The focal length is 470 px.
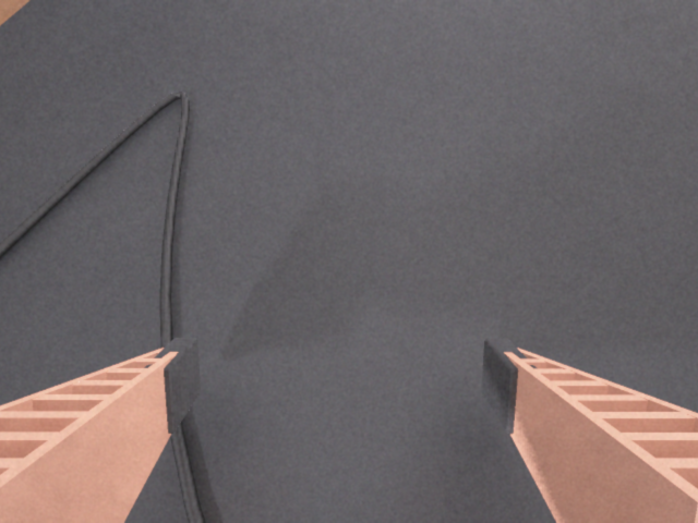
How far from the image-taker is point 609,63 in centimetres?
30.4

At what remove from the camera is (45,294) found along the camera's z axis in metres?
0.19

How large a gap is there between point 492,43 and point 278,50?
146 mm

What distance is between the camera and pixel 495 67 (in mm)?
301

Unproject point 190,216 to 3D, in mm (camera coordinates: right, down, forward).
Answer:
(-75, -21, 218)

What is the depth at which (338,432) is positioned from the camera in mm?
157

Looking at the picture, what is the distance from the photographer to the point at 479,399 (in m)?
0.16

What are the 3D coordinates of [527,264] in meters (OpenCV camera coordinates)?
(0.077, 0.001, 0.201)

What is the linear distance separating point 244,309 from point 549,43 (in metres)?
0.28

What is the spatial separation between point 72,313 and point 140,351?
36mm

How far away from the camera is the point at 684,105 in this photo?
275 millimetres

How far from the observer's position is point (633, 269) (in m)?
0.20

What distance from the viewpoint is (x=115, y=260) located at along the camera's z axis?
0.20m

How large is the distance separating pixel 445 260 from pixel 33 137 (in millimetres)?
231

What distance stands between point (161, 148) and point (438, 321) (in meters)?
0.17

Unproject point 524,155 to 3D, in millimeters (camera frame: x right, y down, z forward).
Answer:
(92, -56, 246)

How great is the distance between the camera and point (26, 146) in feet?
0.82
